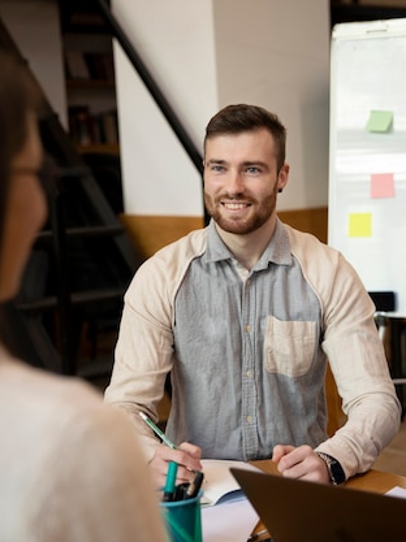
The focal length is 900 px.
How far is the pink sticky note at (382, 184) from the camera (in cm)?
347.7
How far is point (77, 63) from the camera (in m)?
7.039
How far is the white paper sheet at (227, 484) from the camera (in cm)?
149.2
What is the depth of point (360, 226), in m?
3.488
